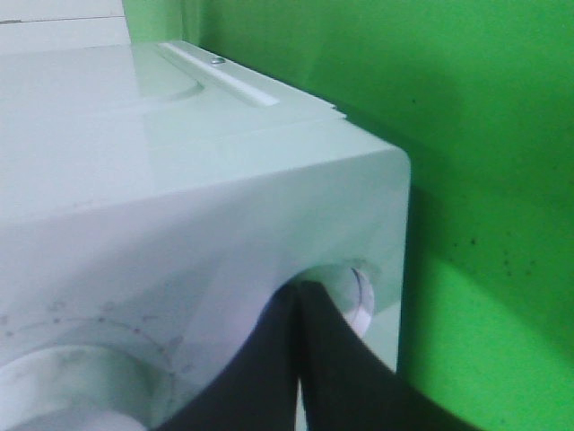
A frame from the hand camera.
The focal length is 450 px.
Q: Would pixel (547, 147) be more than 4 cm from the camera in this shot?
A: Yes.
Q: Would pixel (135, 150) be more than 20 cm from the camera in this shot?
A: No.
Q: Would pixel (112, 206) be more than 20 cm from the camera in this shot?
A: No.
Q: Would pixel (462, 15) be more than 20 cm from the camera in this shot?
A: No.
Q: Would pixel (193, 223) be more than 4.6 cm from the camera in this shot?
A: Yes.
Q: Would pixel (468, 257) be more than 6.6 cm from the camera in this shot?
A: Yes.
